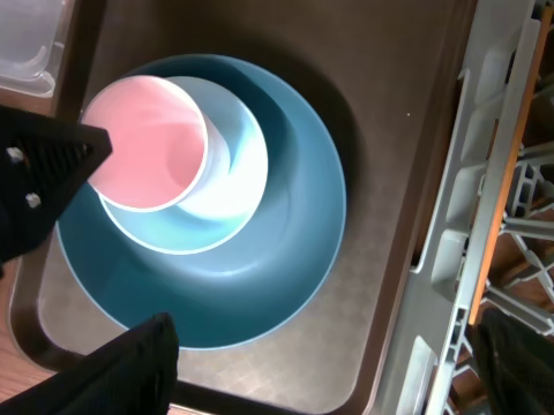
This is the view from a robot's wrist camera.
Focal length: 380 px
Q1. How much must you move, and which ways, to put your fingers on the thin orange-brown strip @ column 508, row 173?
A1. That's 0.101 metres to the right, 0.004 metres up and 0.119 metres forward.

